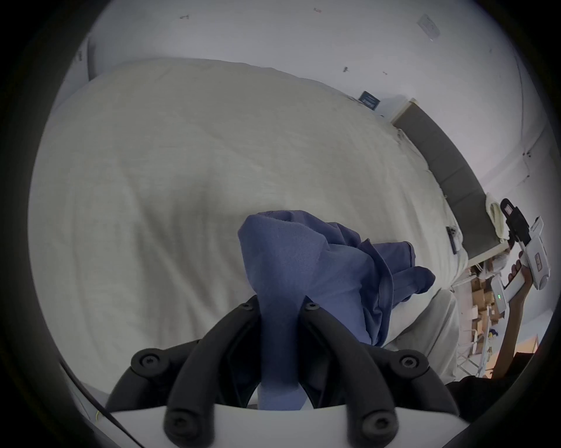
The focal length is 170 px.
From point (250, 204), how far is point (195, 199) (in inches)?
2.91

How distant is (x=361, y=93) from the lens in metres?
0.842

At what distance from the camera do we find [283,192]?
25.4 cm

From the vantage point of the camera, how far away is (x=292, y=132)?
0.337m

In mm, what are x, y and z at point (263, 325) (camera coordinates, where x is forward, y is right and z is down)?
(84, -10, 59)

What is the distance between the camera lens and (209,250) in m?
0.180

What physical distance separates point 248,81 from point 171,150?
1.446 ft

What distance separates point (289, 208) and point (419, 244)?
43.3cm

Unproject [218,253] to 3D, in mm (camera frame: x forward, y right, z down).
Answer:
(182, -73, 33)

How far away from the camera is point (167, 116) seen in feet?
0.756

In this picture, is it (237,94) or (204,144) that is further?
(237,94)

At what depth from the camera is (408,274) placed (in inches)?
10.27

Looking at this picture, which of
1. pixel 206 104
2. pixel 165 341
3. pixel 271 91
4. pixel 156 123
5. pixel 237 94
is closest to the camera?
pixel 165 341

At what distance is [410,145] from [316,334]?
126.0 centimetres

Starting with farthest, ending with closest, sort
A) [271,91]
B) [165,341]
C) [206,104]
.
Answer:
[271,91]
[206,104]
[165,341]

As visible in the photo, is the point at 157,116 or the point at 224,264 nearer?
the point at 224,264

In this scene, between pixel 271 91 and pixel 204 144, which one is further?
pixel 271 91

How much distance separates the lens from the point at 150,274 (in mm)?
142

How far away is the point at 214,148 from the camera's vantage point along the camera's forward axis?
0.240 meters

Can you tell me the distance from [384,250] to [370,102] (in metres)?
1.245

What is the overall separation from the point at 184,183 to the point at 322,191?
8.92 inches

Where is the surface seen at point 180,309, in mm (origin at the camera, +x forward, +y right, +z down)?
(141, -107, 91)

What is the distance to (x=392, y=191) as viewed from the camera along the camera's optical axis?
418mm
